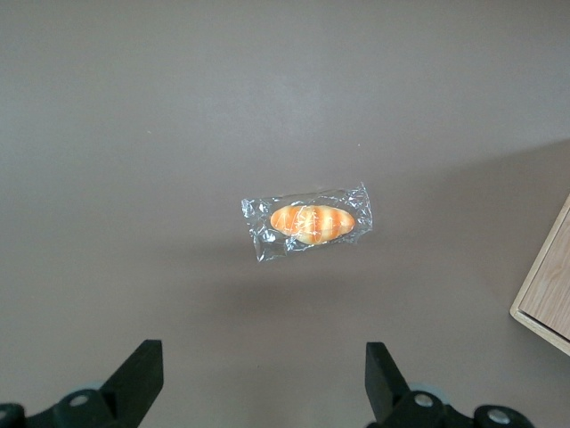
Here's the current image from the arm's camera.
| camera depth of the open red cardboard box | not visible |
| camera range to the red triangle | can't see any red triangle |
